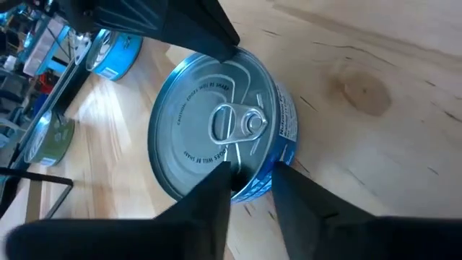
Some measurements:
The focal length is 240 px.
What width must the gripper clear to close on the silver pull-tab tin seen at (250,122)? Approx. 1.8 centimetres.
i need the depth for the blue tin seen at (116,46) Approx. 28.9 centimetres.
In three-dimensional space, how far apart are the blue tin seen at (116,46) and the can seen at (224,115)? Approx. 24.1 centimetres.
